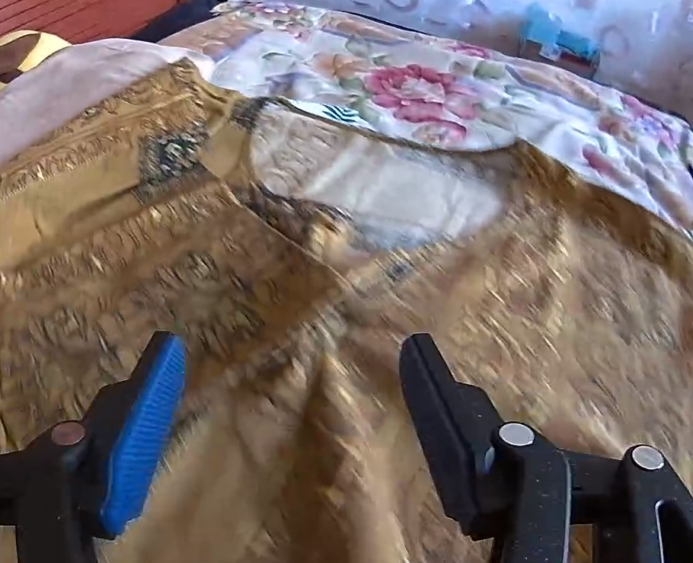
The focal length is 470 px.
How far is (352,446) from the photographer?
158mm

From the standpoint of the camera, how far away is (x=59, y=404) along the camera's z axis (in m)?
0.16

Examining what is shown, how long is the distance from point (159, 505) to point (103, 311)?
90mm

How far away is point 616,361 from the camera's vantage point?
193mm

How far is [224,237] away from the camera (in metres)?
0.22

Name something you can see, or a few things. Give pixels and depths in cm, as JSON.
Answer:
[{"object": "floral bedspread", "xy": [432, 94], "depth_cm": 88.4}]

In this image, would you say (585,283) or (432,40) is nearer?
(585,283)

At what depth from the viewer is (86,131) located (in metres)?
0.24

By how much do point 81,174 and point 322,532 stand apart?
0.22 meters

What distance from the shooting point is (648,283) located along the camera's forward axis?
0.23 meters

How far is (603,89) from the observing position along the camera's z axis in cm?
102.7

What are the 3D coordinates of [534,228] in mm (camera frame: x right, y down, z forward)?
(104, -26, 249)

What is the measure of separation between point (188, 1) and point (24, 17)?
0.51 meters

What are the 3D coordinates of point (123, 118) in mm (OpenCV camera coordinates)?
(-131, -95, 252)

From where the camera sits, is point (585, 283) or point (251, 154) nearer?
point (585, 283)

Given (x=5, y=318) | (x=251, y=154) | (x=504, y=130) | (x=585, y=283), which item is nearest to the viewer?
(x=5, y=318)

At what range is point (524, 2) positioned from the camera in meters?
1.45

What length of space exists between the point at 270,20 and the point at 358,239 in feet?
3.43
